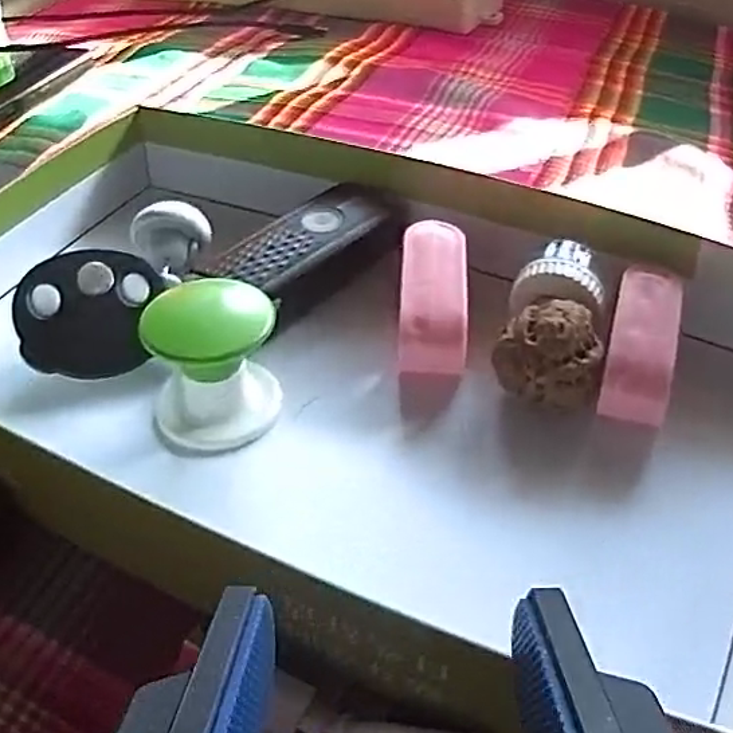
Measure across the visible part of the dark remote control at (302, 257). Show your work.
Actual size ≈ 2.8 cm
Opposite edges: (281, 215), (325, 300)
Size in the image = √((325 − 281)² + (300 − 215)²) = 96 px
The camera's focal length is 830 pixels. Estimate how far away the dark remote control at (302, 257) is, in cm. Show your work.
Depth = focal length × actual size / size in the image = 830 × 2.8 / 96 = 24.2 cm
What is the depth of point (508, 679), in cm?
13.1
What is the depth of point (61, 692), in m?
0.158
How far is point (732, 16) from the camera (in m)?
0.484
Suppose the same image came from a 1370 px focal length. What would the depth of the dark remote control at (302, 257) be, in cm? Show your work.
Depth = focal length × actual size / size in the image = 1370 × 2.8 / 96 = 40.0 cm
